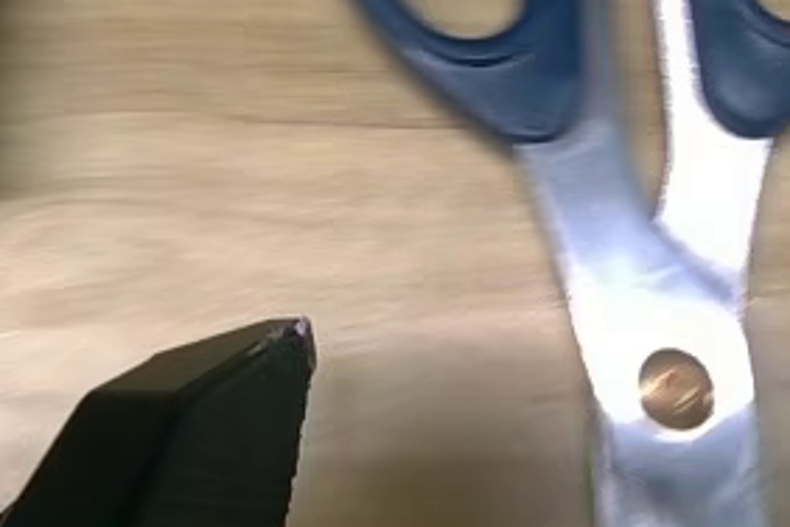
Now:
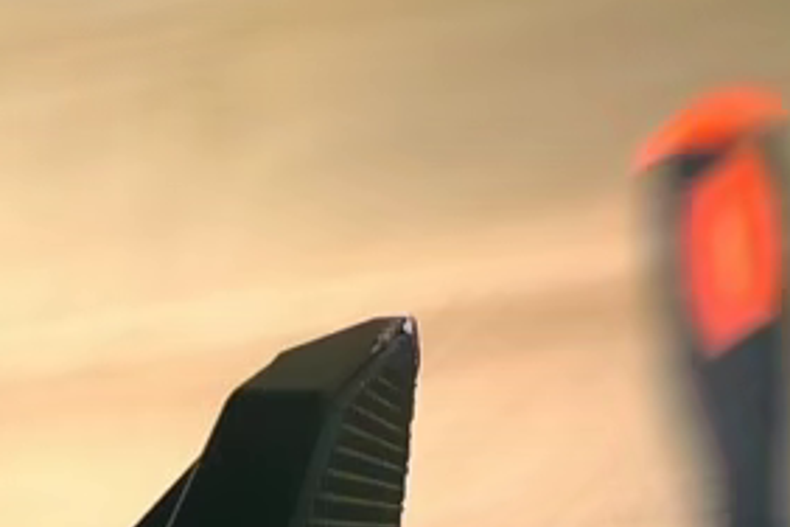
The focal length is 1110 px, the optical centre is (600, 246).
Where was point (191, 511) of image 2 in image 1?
on the gripper
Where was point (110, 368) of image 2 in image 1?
out of view
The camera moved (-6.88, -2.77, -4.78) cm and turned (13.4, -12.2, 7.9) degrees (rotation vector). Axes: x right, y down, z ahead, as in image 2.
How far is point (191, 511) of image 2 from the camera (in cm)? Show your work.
Match in image 1: it moves with the camera, so can't triangulate
Depth: about 7.1 cm
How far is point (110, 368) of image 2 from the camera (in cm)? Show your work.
Match in image 1: out of view, so can't triangulate
Depth: about 22.4 cm
